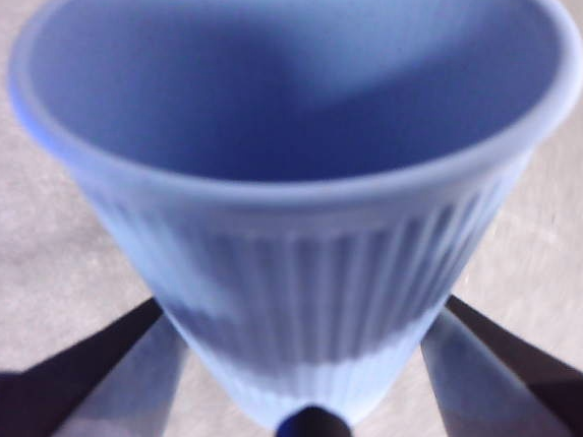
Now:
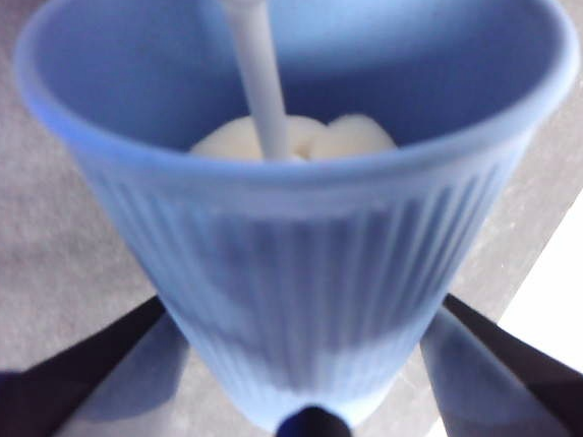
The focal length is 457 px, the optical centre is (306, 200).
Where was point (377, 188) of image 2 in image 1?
moved
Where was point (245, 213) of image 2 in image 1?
moved
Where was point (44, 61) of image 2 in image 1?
moved
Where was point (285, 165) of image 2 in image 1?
moved
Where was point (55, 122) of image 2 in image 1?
moved
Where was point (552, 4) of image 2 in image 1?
moved
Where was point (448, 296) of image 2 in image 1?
on the gripper
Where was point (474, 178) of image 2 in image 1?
moved
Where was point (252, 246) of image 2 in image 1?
moved
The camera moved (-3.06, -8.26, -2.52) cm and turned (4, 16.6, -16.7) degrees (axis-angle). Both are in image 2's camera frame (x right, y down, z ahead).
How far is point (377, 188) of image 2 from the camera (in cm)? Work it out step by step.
Match in image 1: it moved, so can't triangulate
Depth ≈ 5.5 cm
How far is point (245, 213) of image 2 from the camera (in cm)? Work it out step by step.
Match in image 1: it moved, so can't triangulate
Depth ≈ 5.5 cm
